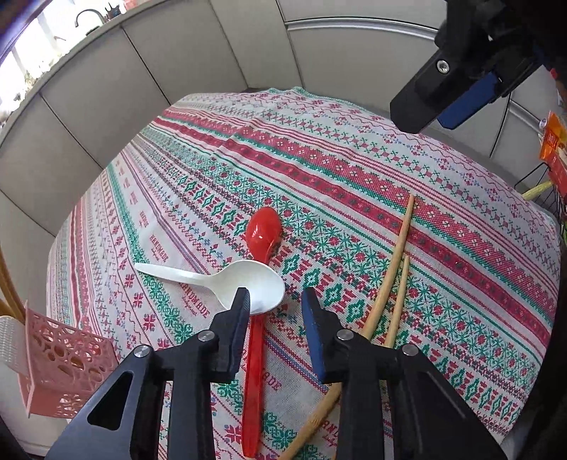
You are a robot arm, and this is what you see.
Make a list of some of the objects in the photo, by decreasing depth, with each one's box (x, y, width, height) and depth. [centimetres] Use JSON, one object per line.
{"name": "red plastic spoon", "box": [242, 207, 40, 251], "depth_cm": 16.2}
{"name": "white plastic spoon", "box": [134, 260, 151, 55], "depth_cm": 13.5}
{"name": "wooden chopstick", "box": [332, 255, 78, 205], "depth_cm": 11.0}
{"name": "wooden chopstick", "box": [278, 194, 137, 266], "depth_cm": 9.6}

